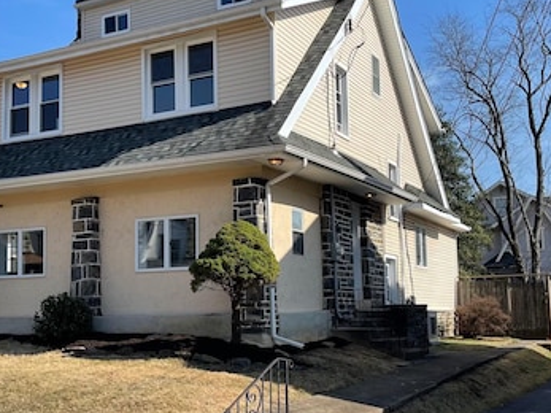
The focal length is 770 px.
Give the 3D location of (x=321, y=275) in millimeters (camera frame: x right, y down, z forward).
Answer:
(913, 1376, 15364)

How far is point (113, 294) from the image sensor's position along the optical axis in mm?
14574

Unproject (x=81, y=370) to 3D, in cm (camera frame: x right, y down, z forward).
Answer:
(-280, 237, 1094)

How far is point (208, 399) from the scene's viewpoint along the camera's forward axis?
9327mm

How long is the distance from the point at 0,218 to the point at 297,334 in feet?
22.8

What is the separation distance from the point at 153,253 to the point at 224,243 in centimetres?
273

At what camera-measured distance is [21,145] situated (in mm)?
16502

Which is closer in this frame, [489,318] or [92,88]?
[92,88]

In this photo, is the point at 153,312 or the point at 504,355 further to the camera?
the point at 504,355

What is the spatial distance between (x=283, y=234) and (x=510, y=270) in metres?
29.7

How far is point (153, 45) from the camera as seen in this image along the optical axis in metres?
15.4

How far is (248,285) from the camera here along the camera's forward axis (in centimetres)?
1214

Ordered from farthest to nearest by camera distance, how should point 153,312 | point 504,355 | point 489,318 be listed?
point 489,318 → point 504,355 → point 153,312

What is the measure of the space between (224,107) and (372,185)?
11.6 ft

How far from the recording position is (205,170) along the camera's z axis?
13703 millimetres

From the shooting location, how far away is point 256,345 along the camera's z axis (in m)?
12.8

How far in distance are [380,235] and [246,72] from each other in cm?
596

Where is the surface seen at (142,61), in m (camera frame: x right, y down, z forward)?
(-2.69, -2.93, 15.42)

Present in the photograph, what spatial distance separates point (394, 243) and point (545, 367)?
480cm

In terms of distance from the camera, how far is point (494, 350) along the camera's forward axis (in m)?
17.8

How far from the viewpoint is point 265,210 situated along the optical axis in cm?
1328

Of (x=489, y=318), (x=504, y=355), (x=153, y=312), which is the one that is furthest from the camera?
(x=489, y=318)

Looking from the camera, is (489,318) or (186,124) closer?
(186,124)
